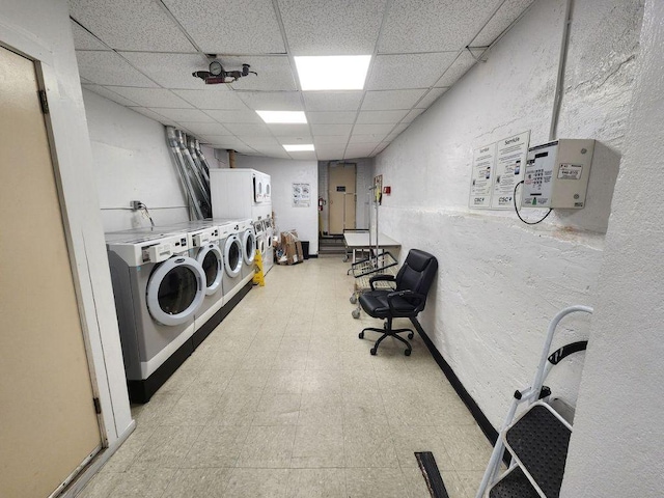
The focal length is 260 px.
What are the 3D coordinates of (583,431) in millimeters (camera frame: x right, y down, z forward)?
(641, 464, 658)

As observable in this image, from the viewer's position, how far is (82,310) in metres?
1.30

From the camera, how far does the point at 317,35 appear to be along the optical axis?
1.50 meters

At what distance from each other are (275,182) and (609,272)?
604cm

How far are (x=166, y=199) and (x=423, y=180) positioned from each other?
3288 millimetres

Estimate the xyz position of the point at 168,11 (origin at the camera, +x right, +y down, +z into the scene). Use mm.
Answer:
(-833, -1209, 1316)

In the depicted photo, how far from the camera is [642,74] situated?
540 millimetres

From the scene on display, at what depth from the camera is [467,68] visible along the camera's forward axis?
184cm

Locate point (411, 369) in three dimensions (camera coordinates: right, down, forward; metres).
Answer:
(0.67, 1.03, 2.20)

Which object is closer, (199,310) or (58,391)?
(58,391)

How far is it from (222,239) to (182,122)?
1.59 m

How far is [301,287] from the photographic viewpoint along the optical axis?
420 cm

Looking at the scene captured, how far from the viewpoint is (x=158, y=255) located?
1848 millimetres

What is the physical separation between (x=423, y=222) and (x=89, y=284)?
2670 millimetres

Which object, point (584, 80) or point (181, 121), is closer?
point (584, 80)

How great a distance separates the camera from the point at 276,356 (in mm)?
2361

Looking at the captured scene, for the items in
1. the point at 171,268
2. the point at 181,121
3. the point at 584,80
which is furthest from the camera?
the point at 181,121

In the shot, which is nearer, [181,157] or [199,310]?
[199,310]

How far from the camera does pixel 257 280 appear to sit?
4.27 m

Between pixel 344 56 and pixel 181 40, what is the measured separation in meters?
1.01

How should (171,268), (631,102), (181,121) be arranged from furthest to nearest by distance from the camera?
(181,121)
(171,268)
(631,102)

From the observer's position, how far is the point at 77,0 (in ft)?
4.07

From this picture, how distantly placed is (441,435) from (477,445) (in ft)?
0.65
